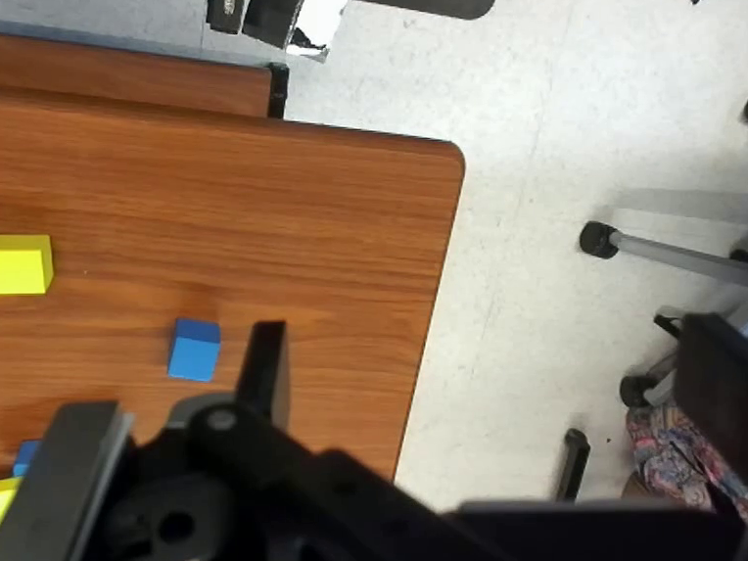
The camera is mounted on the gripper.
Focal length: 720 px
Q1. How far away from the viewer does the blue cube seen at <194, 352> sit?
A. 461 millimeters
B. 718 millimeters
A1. A

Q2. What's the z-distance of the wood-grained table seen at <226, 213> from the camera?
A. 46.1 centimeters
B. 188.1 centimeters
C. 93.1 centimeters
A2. A

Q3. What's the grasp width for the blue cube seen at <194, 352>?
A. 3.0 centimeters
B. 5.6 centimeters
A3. A

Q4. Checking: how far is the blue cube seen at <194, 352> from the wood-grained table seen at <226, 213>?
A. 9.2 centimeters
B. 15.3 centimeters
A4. A

